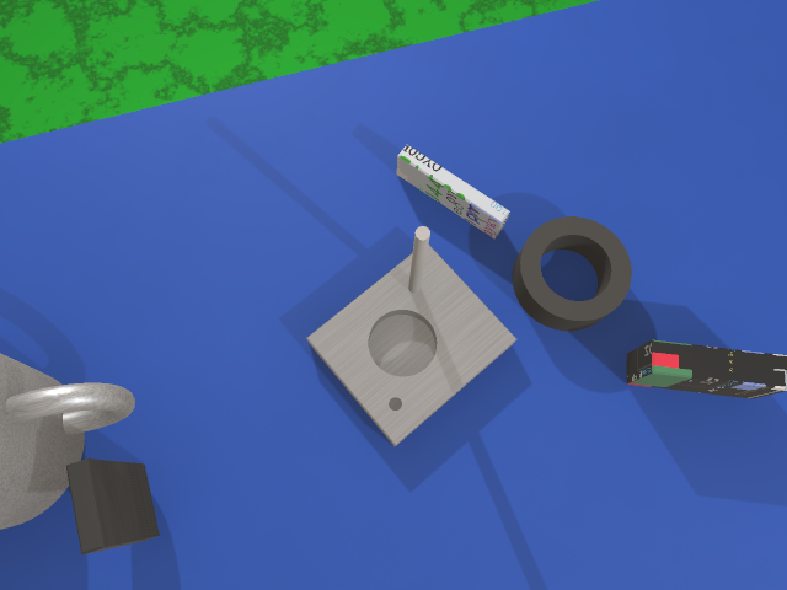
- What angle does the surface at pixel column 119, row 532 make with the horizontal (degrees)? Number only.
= 90
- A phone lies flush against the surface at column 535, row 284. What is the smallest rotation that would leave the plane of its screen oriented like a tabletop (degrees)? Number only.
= 0
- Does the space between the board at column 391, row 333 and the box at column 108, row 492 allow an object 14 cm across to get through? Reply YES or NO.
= NO
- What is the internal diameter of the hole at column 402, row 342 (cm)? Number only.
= 3
